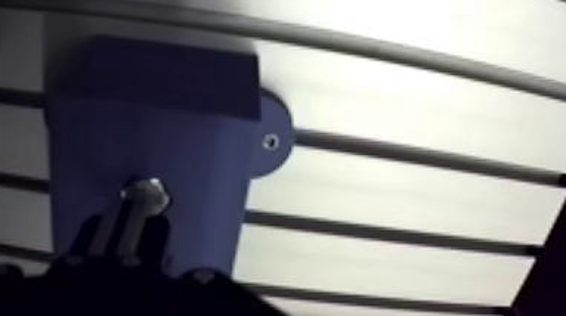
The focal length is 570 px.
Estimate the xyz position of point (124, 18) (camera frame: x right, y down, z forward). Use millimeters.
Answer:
(-70, -63, 243)

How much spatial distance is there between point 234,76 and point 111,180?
6.4 cm

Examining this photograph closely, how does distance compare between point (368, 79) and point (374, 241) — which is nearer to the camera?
point (368, 79)

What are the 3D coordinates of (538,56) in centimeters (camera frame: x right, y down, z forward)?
(12.8, -5.0, 25.8)

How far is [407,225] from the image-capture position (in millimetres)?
303

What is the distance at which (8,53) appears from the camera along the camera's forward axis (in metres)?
0.24

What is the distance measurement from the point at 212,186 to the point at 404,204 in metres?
0.13

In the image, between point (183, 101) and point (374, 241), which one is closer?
point (183, 101)

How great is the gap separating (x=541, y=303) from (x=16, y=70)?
1.81 meters

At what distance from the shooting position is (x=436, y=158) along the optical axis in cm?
29.0

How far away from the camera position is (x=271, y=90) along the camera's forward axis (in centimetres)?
26.1

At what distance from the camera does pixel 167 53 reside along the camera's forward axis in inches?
9.25

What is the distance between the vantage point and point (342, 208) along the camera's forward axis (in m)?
0.29

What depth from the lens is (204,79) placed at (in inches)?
8.57

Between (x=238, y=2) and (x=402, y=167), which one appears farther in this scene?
(x=402, y=167)

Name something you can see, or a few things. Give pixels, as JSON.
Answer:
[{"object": "small screw", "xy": [271, 142]}]

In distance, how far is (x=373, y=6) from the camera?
244 mm

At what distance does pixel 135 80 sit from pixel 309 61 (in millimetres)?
85
